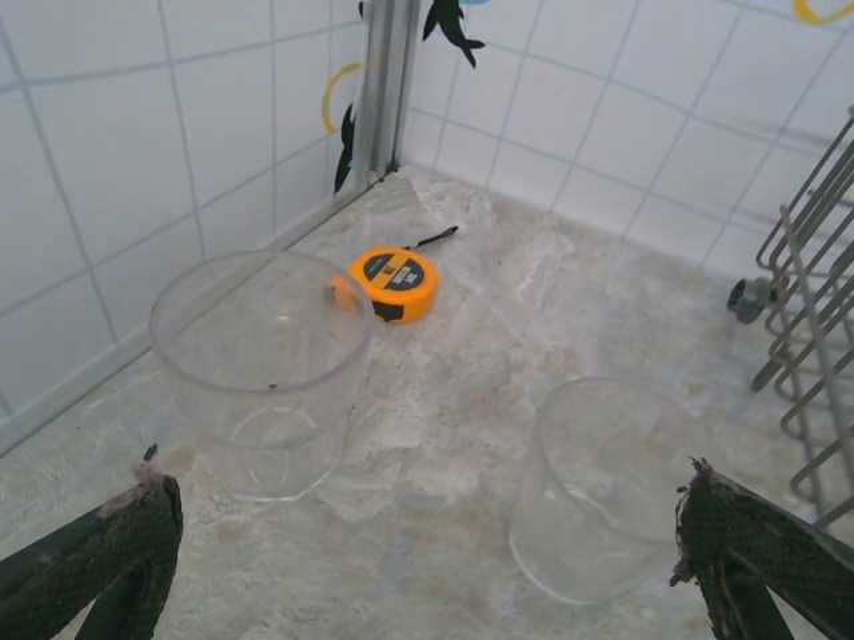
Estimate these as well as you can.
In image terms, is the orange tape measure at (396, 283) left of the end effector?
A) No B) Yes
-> B
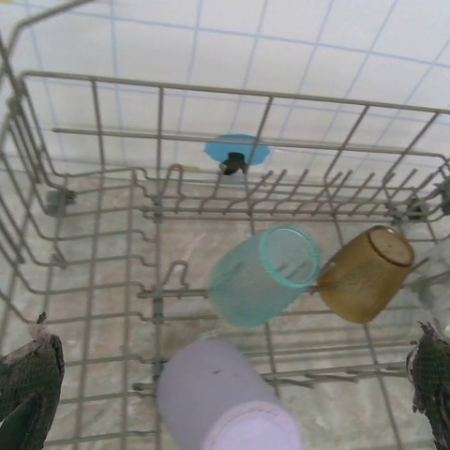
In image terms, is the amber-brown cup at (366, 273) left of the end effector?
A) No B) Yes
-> A
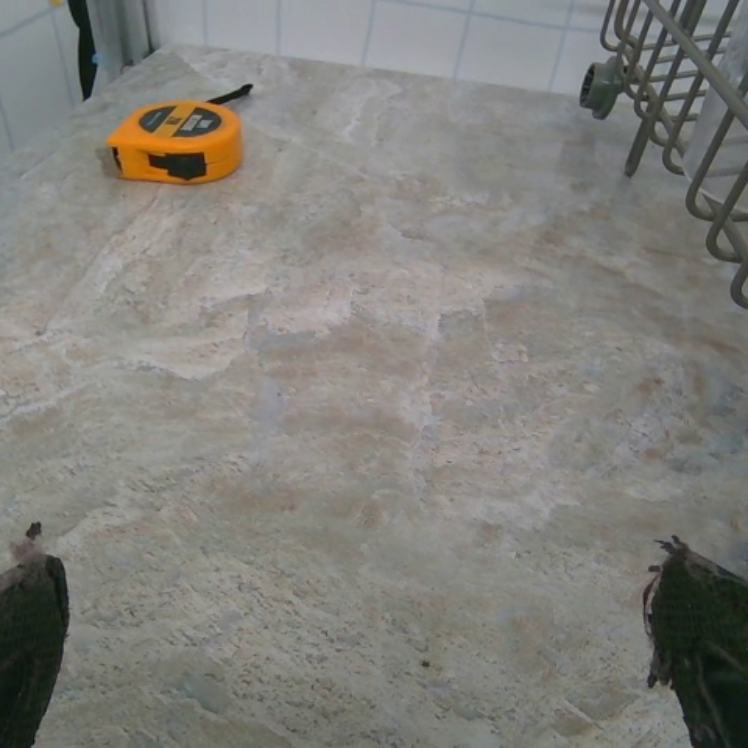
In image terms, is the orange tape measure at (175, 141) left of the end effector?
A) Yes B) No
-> A
